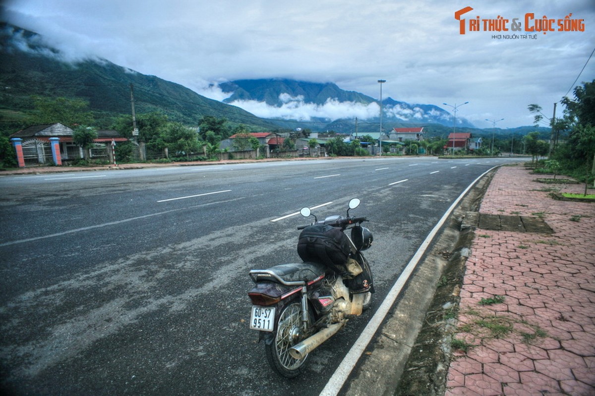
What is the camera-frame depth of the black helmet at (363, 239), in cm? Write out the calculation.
Opposite edges: (360, 225), (360, 251)
Actual size parallel to the image plane: about 26.4 cm
Apparent size = 251 - 225 = 26 px
Focal length: about 320 px
Depth = focal length * actual size / apparent size = 320 * 26.4 / 26 = 324.9 cm
